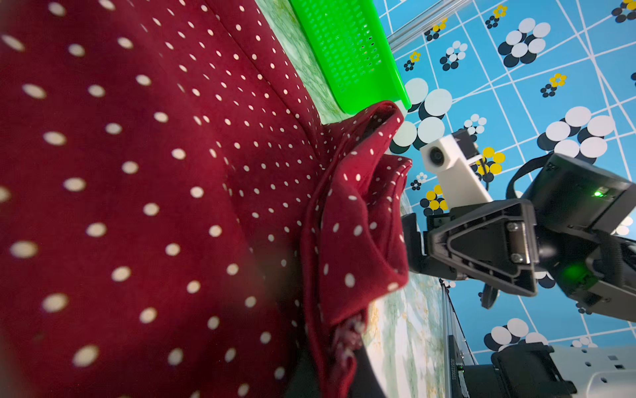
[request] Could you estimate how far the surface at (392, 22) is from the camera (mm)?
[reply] 718
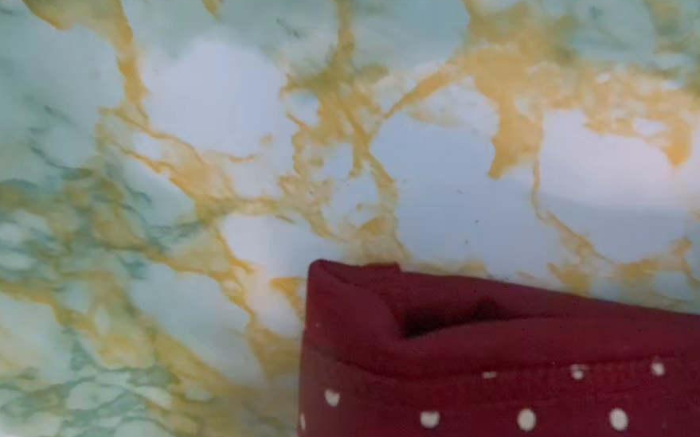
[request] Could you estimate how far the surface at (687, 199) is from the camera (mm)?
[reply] 109
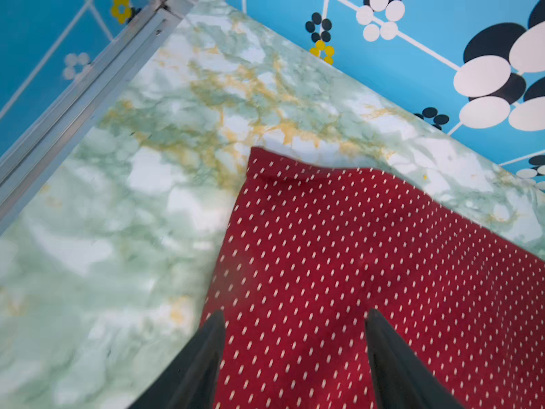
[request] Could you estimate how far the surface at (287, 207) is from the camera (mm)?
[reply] 255
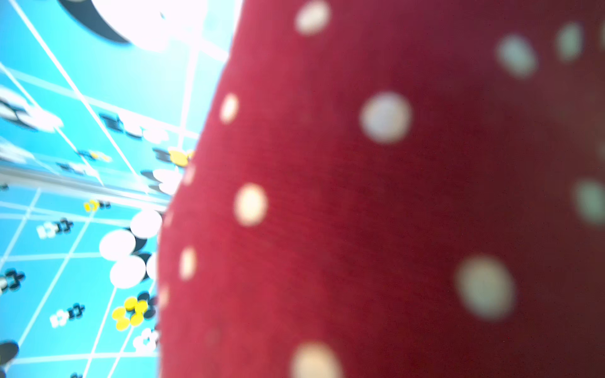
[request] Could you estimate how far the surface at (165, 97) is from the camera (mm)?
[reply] 285
